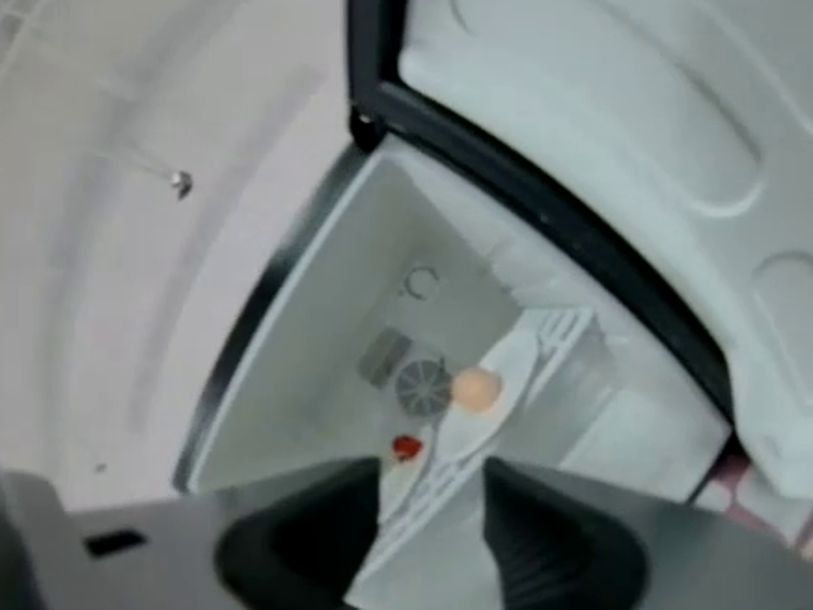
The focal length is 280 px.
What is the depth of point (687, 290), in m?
0.105
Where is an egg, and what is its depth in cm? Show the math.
Location: (476, 390)
Opposite edges: (454, 379), (495, 400)
Apparent span = sqrt((495 - 454)**2 + (400 - 379)**2) = 46 px
Physical span ~ 4.1 cm
Depth = focal length * physical span / apparent span = 280 * 4.1 / 46 = 25.0 cm
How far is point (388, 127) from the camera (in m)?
0.164
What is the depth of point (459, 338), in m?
0.385
